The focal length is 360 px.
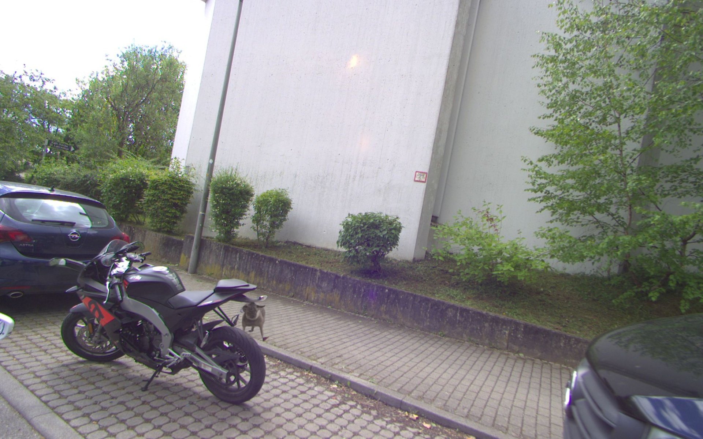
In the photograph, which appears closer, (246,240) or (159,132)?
(246,240)

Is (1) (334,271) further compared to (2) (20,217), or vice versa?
(1) (334,271)

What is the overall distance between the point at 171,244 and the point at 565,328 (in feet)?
27.4

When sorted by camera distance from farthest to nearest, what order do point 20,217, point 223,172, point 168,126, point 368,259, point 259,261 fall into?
point 168,126
point 223,172
point 259,261
point 368,259
point 20,217

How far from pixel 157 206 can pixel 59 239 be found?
198 inches

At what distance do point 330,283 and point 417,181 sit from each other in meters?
2.78

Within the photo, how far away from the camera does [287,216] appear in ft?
27.5

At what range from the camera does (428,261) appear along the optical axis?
7559mm

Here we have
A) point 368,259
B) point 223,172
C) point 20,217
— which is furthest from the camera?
point 223,172

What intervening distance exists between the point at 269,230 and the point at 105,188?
518cm

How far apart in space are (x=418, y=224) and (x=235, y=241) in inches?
163

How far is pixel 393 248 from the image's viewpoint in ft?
21.9

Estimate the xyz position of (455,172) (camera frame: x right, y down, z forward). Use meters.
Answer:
(2.41, -1.29, 8.53)

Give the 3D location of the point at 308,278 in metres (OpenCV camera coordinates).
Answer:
(-0.83, 0.89, 6.75)

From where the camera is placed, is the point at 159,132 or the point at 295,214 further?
the point at 159,132

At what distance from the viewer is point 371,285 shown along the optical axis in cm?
618

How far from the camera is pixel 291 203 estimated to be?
8030 millimetres

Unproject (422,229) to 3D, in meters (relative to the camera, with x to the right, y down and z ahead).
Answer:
(1.44, 0.00, 7.49)

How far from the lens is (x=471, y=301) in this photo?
583 cm

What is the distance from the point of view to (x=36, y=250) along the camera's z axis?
4.09 meters

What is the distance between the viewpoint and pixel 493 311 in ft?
18.2

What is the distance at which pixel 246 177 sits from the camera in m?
9.44

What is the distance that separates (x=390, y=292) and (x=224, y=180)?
434 centimetres
